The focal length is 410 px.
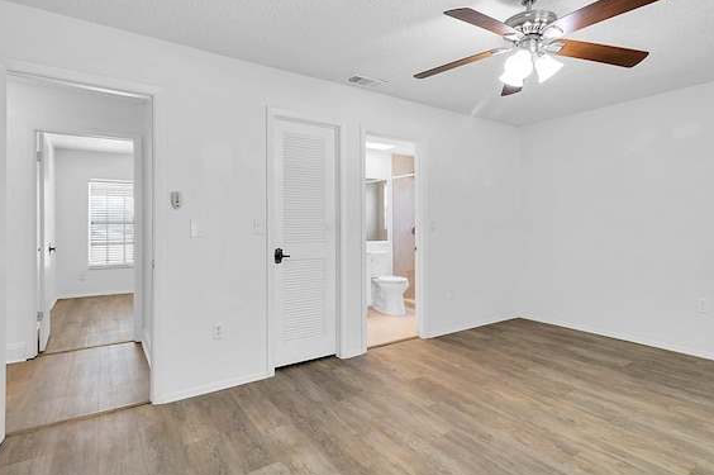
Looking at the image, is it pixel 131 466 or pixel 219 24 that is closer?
pixel 131 466

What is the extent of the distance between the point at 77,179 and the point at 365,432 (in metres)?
7.04

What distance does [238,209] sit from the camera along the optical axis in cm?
306

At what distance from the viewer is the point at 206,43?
278 centimetres

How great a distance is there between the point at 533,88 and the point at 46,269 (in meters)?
5.16

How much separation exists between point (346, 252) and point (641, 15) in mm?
2650

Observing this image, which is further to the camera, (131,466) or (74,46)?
(74,46)

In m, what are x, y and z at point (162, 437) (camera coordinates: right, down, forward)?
(-1.09, 1.13, 2.37)

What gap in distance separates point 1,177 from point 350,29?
2.14m

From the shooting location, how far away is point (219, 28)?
2.57 m

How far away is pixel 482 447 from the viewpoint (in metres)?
2.21

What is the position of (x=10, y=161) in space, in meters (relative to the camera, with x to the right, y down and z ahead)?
(-3.03, -0.67, 3.65)

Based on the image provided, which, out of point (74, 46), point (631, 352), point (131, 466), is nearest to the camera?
point (131, 466)

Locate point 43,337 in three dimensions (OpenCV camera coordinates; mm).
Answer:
(-2997, 954, 4038)

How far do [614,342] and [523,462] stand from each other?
2.63 m

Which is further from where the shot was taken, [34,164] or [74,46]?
[34,164]

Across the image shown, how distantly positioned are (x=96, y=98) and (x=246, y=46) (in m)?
2.08

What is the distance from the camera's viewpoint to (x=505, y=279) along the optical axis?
4995mm

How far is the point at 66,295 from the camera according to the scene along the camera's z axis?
6949 millimetres

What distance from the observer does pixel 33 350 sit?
12.2ft

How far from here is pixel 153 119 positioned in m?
2.75

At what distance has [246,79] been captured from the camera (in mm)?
3077

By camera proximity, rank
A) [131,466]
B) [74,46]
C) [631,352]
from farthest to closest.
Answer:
[631,352] > [74,46] > [131,466]
